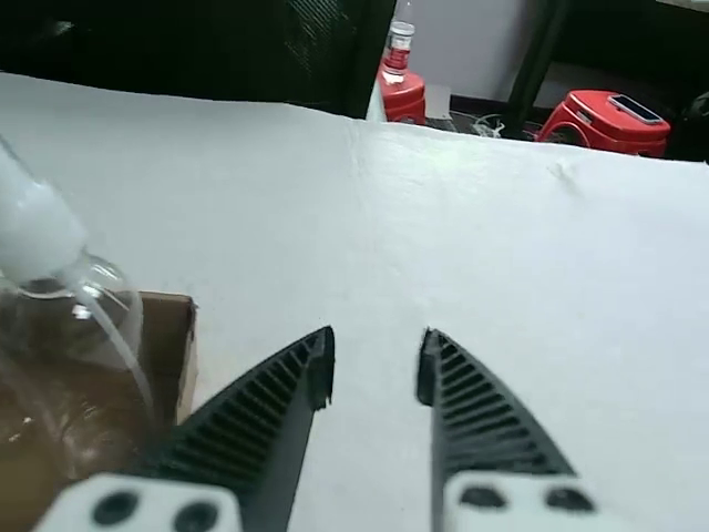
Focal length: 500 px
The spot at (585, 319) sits 31.9 centimeters from the camera.
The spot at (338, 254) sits 32.4 centimeters from the camera.
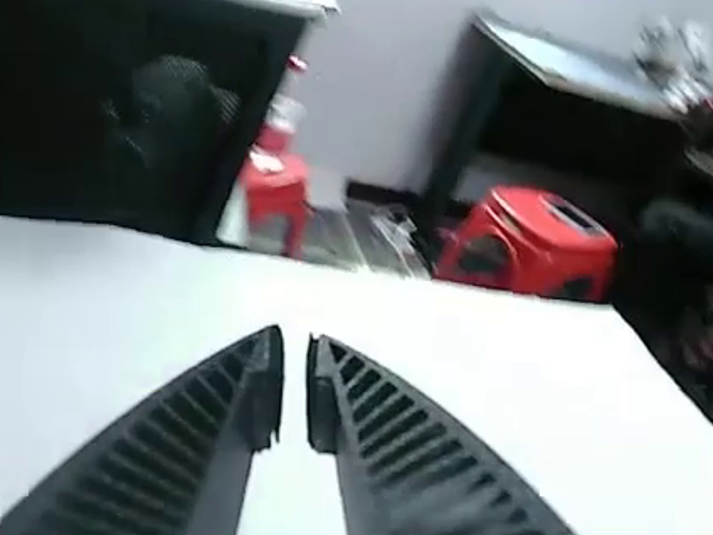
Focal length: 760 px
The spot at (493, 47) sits 210.1 centimeters from the camera.
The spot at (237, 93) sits 57.4 centimeters from the camera.
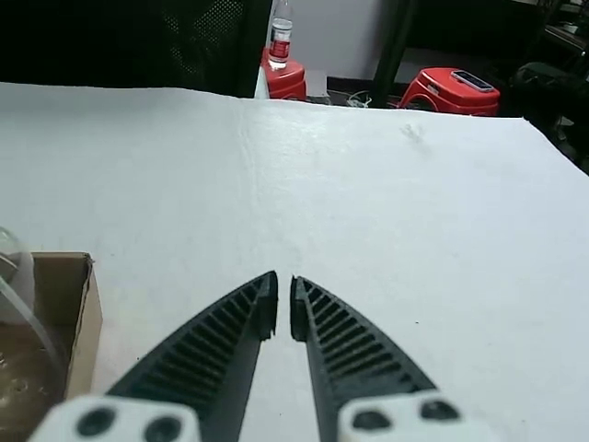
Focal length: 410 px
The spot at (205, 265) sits 26.4 centimeters from the camera.
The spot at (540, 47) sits 147.4 centimeters from the camera.
